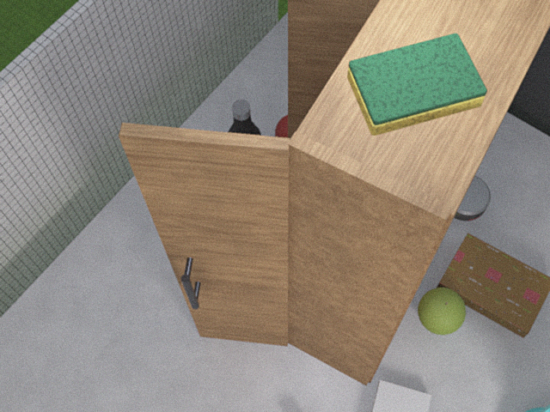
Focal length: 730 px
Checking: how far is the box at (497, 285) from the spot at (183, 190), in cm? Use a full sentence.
Taking depth into account, the box at (497, 285) and the spot at (183, 190) are 72.9cm apart.
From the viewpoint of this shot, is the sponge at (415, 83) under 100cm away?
Yes
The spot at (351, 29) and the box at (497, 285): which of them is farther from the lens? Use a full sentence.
Of the spot at (351, 29) and the box at (497, 285), the one sitting further away is the box at (497, 285).
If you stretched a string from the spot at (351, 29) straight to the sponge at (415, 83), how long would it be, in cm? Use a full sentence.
From the spot at (351, 29) to the sponge at (415, 83) it is 32.7cm.
